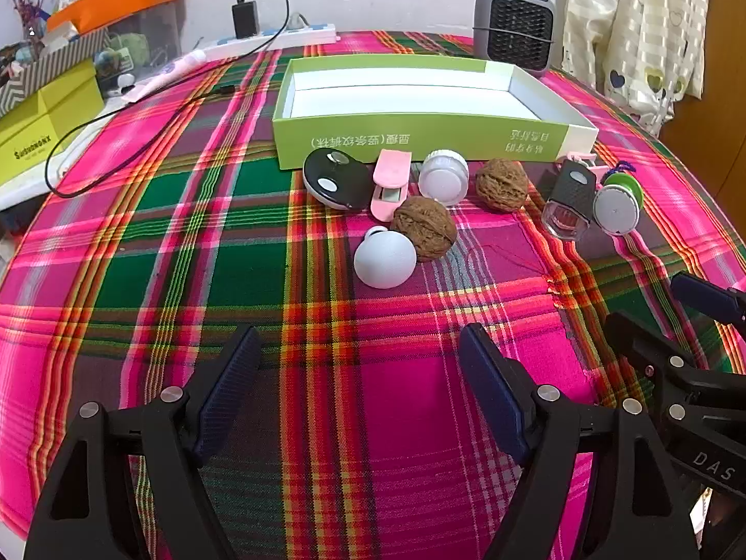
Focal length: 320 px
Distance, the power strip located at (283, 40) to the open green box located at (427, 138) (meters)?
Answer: Just about 0.40 m.
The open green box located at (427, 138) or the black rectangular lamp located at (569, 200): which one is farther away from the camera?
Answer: Probably the open green box.
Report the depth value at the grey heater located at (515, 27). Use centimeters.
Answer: Around 30 cm.
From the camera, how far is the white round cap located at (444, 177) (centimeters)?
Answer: 16 cm or so.
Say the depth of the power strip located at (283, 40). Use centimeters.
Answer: About 43 cm from the camera.
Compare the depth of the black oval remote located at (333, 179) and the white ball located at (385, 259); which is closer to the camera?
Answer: The white ball, by the look of it.
